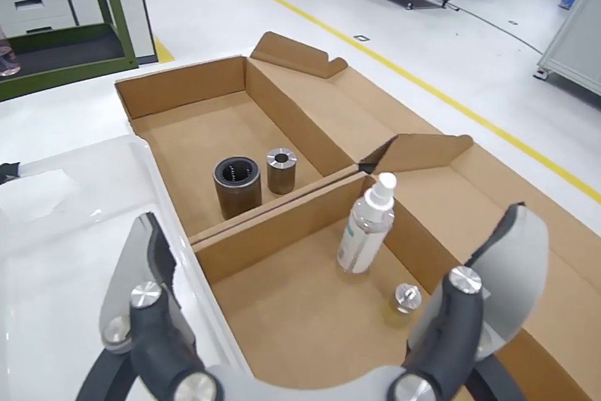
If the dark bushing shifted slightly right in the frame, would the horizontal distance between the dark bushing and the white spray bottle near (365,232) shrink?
yes
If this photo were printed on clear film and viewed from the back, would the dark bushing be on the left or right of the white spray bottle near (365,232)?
right
